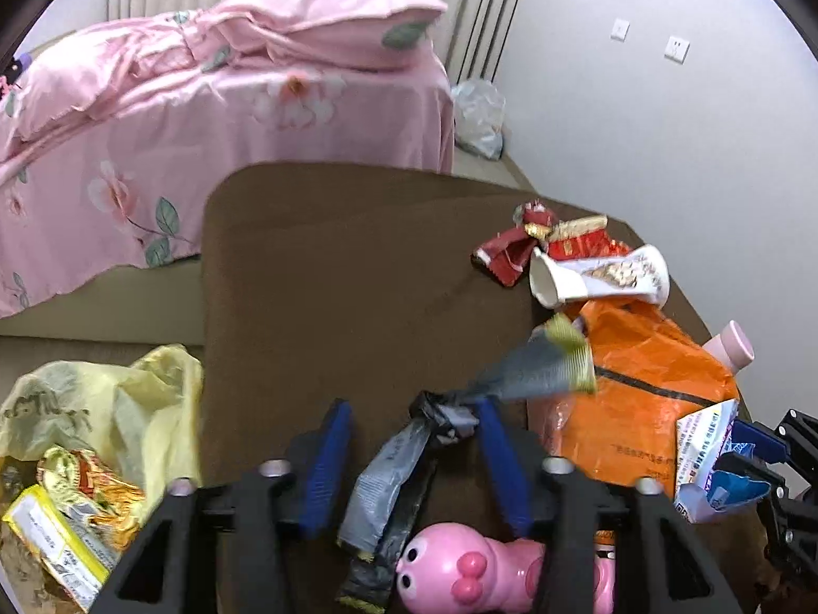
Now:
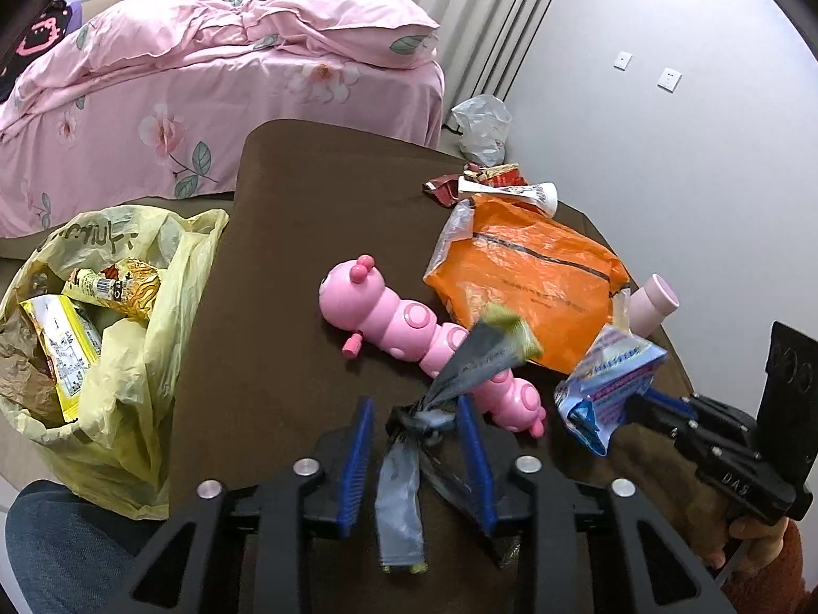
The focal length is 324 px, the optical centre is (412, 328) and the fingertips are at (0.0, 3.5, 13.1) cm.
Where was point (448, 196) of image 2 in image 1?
[508, 268]
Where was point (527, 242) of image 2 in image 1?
[642, 369]
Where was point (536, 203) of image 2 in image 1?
[653, 300]
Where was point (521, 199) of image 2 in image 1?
[638, 297]
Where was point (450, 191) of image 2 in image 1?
[509, 260]
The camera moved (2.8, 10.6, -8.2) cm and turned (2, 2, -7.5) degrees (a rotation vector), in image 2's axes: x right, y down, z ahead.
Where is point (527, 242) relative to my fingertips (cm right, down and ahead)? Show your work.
In image 1: (642, 369)
Lens distortion: too large to triangulate
Depth by eye ≈ 21.6 cm
Right of the camera ≈ 8.2 cm
Down from the camera ≈ -6.2 cm
Offset = (right, down, depth) − fingertips = (8.2, -6.2, 21.6) − (0.0, 3.5, 13.1) = (8.2, -9.7, 8.5) cm
If I closed now, would that point be between the fingertips? no
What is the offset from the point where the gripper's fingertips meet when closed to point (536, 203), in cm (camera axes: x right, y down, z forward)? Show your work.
In image 1: (653, 300)
Lens distortion: too large to triangulate
Depth by eye ≈ 22.8 cm
Right of the camera ≈ 9.7 cm
Down from the camera ≈ -9.8 cm
Offset = (right, down, depth) − fingertips = (9.7, -9.8, 22.8) − (0.0, 3.5, 13.1) = (9.7, -13.3, 9.7) cm
If I closed now, would that point be between the fingertips? no
